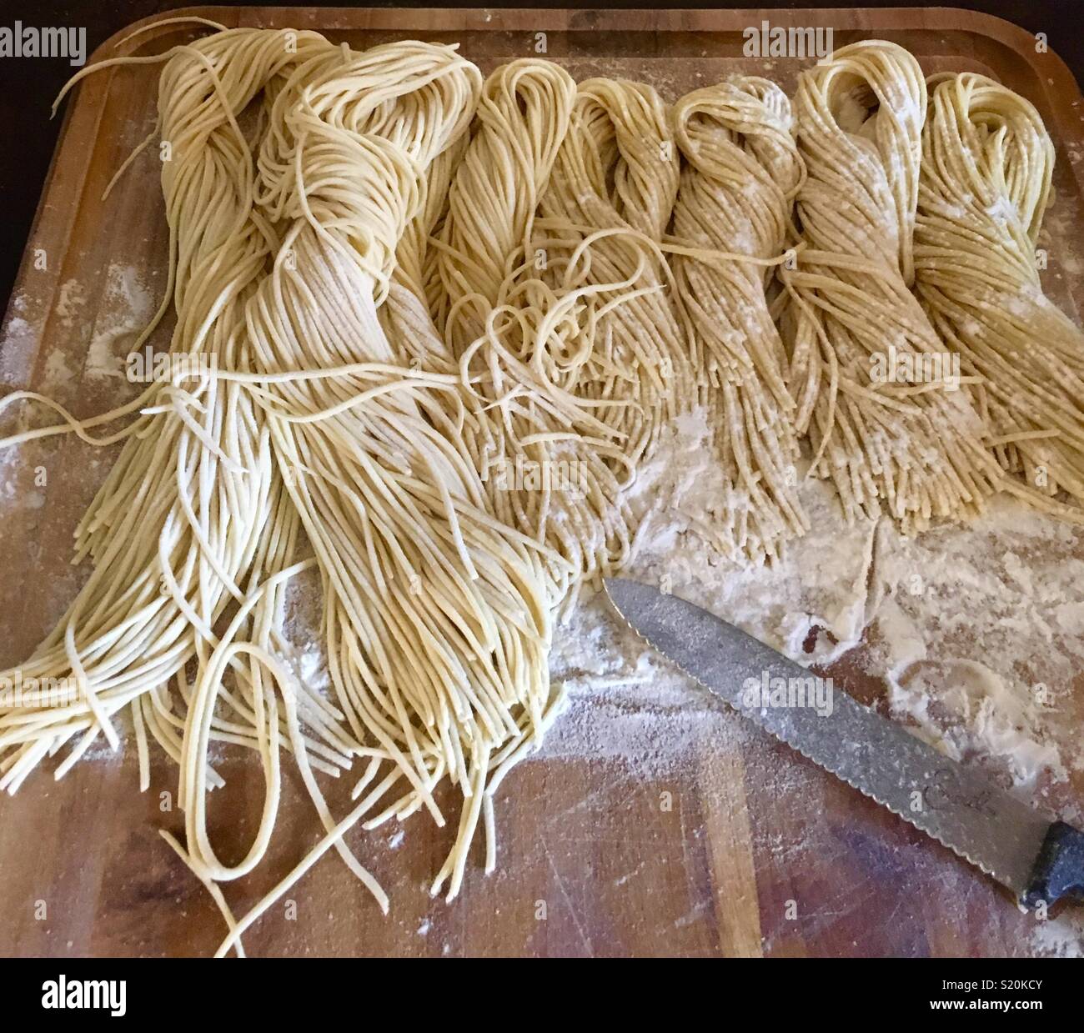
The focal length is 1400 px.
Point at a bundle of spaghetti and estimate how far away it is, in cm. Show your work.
Position in the image: (389, 445)
Edge pixels: (324, 62), (454, 888)
Size in pixels = sqrt((454 - 324)**2 + (888 - 62)**2) = 836 px
Physical size ~ 32.0 cm
Depth = focal length * physical size / size in pixels = 1400 * 32.0 / 836 = 53.6 cm
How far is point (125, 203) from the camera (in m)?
0.61
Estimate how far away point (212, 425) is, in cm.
53.3
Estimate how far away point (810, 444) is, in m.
0.56
